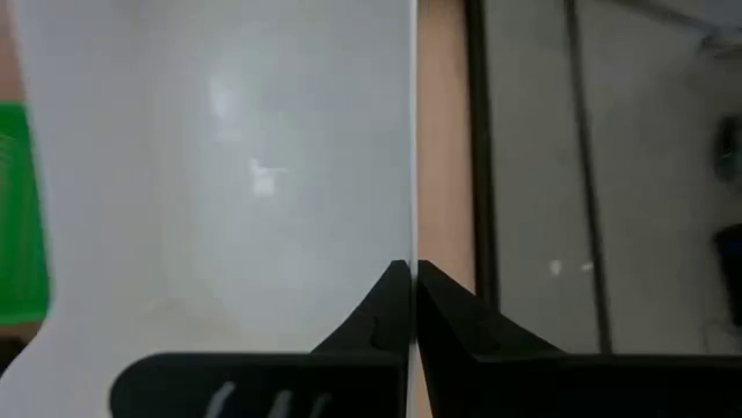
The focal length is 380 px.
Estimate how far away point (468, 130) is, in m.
0.444
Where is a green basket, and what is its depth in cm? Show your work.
Pixel: (24, 278)
Edges: (24, 109), (24, 321)
Size in the image = 321 − 109 = 212 px
True size ≈ 15.1 cm
Depth = focal length × true size / size in the image = 380 × 15.1 / 212 = 27.1 cm
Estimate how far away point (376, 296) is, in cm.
8.0
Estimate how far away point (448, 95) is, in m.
0.446
